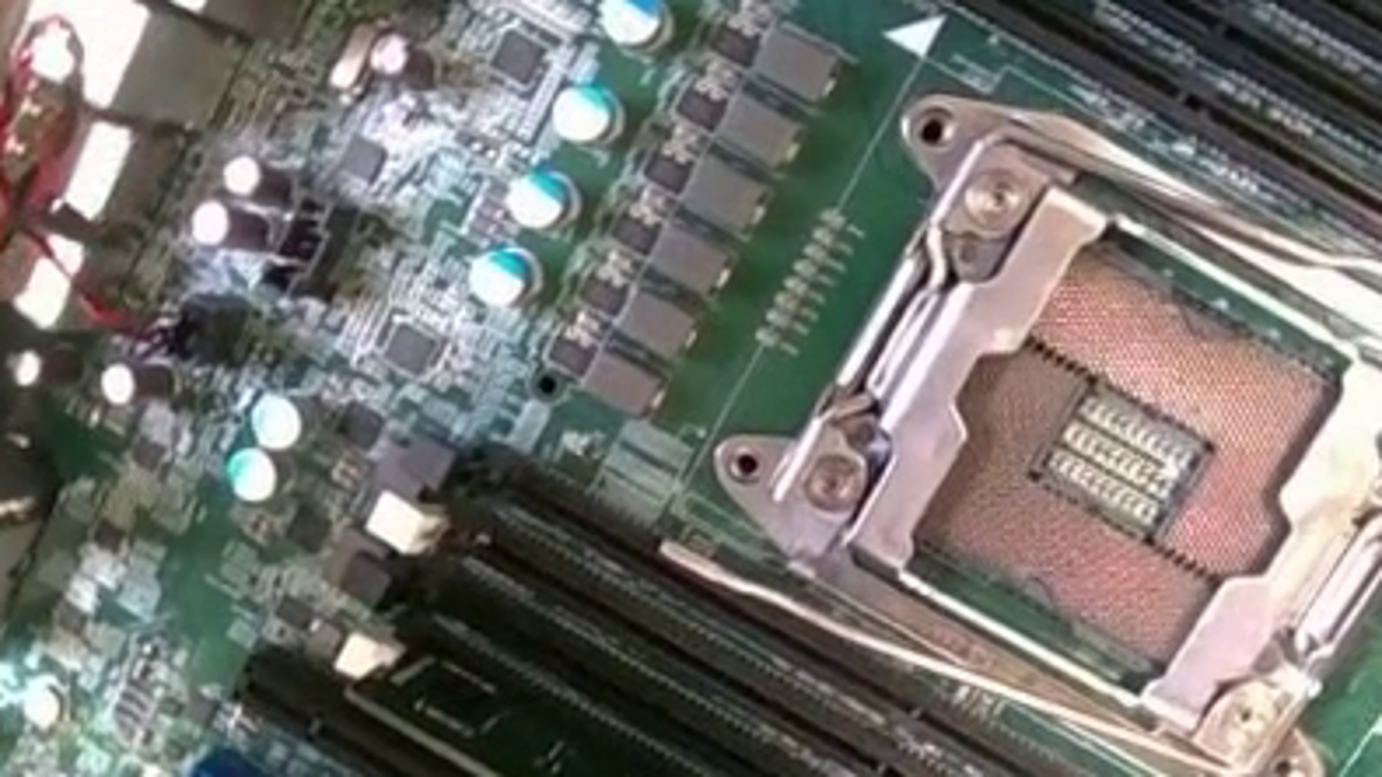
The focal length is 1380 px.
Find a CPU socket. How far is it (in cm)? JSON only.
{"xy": [1124, 456], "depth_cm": 20.0}
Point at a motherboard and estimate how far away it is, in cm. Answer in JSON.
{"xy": [939, 299], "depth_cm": 19.3}
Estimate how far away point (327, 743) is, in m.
0.21
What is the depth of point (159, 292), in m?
0.21
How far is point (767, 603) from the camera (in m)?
0.20
